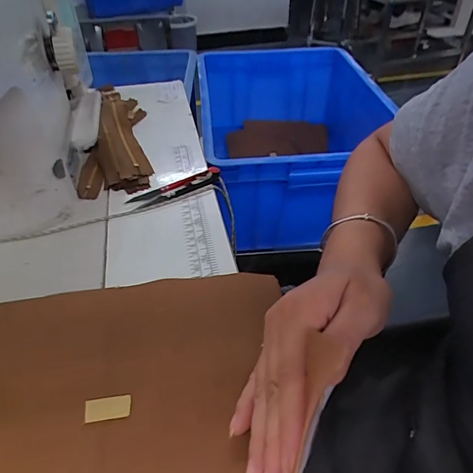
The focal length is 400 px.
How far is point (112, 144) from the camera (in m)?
0.523
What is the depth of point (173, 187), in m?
0.429
